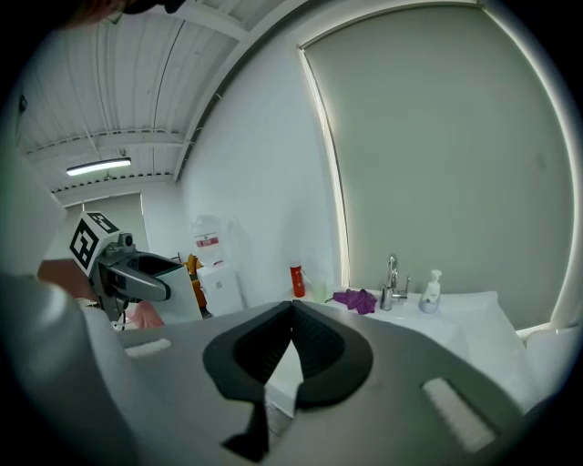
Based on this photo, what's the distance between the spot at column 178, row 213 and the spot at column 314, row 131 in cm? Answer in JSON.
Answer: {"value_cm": 404.0}
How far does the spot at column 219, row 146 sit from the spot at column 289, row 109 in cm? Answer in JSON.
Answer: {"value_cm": 97.8}
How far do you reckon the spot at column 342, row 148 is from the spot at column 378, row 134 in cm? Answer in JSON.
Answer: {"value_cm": 19.9}
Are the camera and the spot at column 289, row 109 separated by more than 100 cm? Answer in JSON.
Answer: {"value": false}
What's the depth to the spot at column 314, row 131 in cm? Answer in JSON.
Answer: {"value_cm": 57.3}
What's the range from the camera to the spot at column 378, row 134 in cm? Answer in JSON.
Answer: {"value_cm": 52.4}
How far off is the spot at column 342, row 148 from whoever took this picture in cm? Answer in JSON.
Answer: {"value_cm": 65.2}
